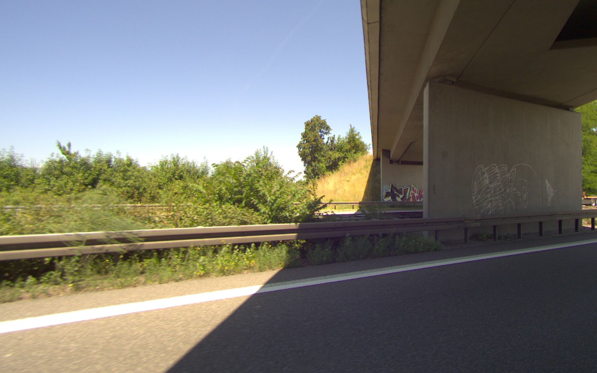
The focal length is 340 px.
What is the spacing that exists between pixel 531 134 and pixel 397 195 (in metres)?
26.0

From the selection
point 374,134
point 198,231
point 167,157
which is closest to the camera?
point 198,231

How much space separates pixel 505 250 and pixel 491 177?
452 cm

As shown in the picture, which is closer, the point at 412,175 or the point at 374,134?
the point at 374,134

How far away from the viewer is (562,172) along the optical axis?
532 inches

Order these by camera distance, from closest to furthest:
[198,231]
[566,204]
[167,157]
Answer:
[198,231] → [566,204] → [167,157]

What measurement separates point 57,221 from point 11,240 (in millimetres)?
942

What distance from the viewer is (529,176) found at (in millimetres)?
12348

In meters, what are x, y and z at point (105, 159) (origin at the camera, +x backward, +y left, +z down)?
(-29.43, 16.28, -2.19)

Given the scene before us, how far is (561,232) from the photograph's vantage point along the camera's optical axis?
413 inches

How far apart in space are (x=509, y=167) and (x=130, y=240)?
1187 centimetres

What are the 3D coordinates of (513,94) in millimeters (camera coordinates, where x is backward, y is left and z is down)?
(-12722, -8168, -3353)

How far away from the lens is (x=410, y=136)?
919 inches

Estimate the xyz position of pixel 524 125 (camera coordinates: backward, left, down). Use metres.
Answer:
(-12.13, -8.19, -2.12)

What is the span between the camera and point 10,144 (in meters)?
26.5

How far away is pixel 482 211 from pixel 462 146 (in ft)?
7.10

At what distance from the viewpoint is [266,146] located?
37.0 metres

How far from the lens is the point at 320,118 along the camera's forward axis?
52.9 m

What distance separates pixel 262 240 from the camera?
23.0 ft

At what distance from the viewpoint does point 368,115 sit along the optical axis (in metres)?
22.0

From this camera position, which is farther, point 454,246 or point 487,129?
point 487,129

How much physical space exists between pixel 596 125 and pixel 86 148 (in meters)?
95.5

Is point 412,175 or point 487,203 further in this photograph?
point 412,175
